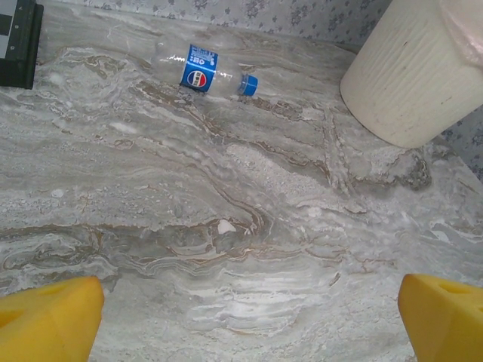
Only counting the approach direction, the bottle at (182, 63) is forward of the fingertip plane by 14.7 in.
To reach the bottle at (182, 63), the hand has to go left.
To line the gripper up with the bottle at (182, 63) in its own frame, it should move 3.7 in left and 1.7 in up.
